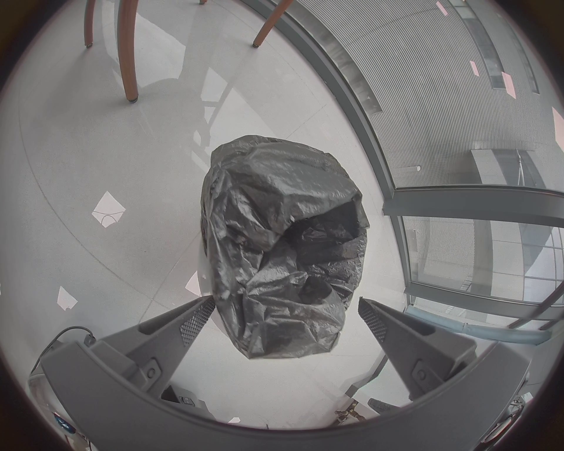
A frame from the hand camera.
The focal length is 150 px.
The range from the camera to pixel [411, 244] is one hundred six centimetres.
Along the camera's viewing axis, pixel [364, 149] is sixty-five centimetres out.
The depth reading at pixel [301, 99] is forty-three centimetres.
